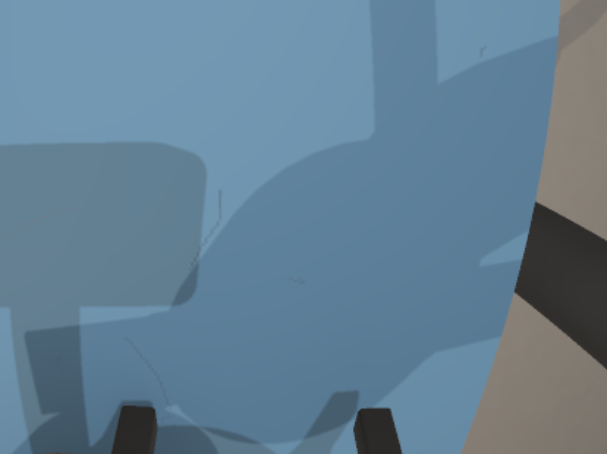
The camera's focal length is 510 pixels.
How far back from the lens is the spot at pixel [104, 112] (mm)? 93
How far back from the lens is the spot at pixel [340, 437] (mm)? 145
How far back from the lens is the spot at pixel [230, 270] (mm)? 113
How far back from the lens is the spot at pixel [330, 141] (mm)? 110
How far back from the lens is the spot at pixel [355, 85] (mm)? 107
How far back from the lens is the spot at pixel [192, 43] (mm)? 93
